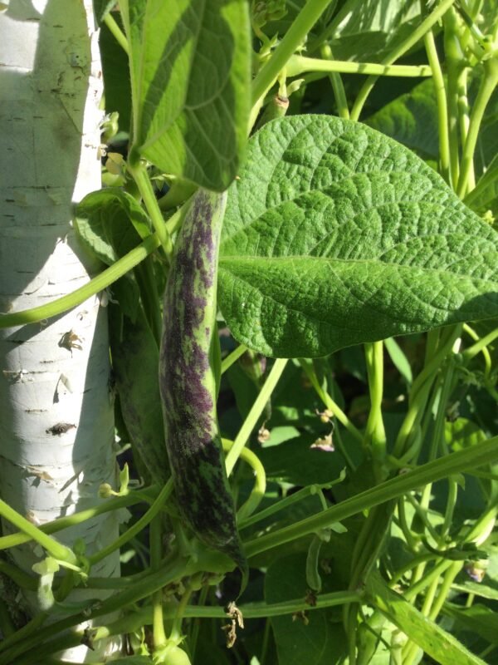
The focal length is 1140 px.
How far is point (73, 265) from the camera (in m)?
0.437
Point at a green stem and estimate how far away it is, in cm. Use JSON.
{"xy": [453, 87], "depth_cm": 54.6}
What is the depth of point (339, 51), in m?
0.568
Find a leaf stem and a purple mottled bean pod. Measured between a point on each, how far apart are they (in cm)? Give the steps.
Leaf stem: at (440, 103), depth ≈ 52.9 cm
Purple mottled bean pod: at (196, 379), depth ≈ 41.9 cm
Difference across the image ≈ 16.5 cm
Depth difference = 52.9 - 41.9 = 11.0 cm
Straight-line distance = √(difference across the image² + depth difference²) = √(16.5² + 11.0²) = 19.8 cm
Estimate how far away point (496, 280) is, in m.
0.403
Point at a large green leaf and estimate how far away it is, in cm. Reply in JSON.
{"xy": [110, 224], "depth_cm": 43.9}
